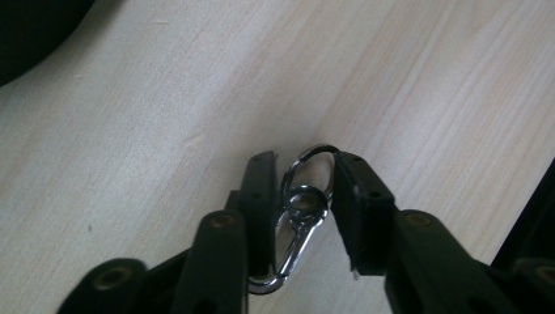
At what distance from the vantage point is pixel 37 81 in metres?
0.097

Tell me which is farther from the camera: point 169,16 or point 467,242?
point 467,242

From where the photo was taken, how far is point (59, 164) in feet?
0.329

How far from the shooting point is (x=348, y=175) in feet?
0.271

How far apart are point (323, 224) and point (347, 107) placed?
0.159ft

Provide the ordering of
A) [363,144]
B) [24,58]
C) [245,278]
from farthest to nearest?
1. [363,144]
2. [24,58]
3. [245,278]

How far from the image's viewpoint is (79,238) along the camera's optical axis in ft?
0.341

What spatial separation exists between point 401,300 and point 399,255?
0.036 feet

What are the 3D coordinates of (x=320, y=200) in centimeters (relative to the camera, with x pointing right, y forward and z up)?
(1.5, 9.8, -1.5)

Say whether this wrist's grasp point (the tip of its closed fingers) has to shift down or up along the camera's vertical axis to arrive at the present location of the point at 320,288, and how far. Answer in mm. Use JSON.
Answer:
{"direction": "down", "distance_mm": 50}

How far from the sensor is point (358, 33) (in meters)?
0.115

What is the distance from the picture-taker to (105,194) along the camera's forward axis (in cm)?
10.4

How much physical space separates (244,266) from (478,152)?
127 mm

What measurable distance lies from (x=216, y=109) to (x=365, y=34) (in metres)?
0.068

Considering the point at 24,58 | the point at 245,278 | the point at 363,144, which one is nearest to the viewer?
the point at 245,278

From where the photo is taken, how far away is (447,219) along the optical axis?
0.431 ft

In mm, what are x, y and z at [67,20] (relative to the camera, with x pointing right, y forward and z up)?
(-68, 92, 45)

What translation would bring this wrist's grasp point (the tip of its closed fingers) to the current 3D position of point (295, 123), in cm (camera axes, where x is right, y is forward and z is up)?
(-0.3, 0.1, 2.1)

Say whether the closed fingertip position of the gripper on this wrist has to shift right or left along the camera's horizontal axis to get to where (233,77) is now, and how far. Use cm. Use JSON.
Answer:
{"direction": "left", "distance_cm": 2.6}

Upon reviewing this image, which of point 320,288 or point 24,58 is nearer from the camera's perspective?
point 24,58

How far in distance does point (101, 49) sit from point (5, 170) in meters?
0.053

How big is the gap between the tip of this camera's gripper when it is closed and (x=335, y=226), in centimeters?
2.8

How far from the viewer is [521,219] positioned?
13.7cm

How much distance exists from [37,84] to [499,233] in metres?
0.204

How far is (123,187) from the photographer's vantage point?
105 mm

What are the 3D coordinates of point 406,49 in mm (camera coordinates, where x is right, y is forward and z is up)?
(55, 120, 46)

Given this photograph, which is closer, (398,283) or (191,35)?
(398,283)
